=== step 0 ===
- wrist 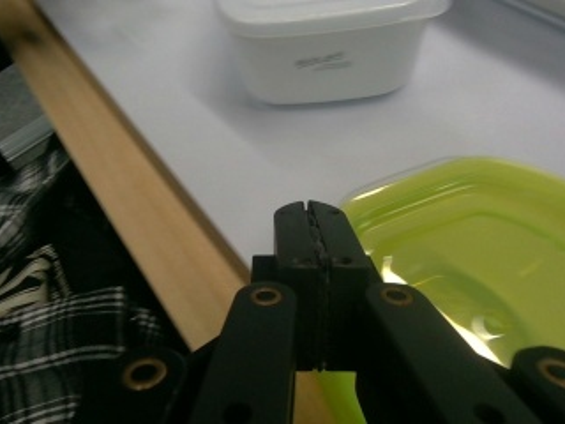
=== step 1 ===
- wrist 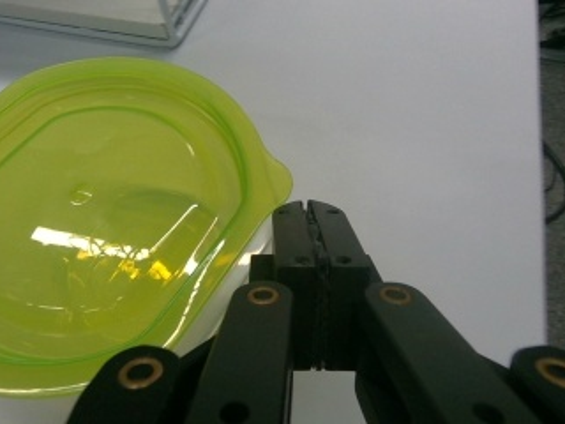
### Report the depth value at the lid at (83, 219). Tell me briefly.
About 16.0 cm.

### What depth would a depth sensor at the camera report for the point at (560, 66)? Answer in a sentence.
I'd say 112.3 cm.

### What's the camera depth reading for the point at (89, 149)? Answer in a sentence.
The depth is 17.3 cm.

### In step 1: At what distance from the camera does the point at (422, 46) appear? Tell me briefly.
Maybe 22.1 cm.

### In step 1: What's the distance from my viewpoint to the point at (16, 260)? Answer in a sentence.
I'd say 15.2 cm.

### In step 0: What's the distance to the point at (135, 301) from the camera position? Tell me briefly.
Depth: 23.8 cm.

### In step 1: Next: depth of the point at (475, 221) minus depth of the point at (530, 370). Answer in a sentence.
The point at (475, 221) is 11.6 cm farther back.

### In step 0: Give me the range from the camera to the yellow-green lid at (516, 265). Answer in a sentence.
That's 17.4 cm.

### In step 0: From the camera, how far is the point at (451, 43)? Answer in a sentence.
It's about 24.8 cm away.

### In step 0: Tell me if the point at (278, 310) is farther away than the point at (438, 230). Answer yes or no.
No.

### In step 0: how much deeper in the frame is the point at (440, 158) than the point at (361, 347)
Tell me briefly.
About 13.3 cm further away.

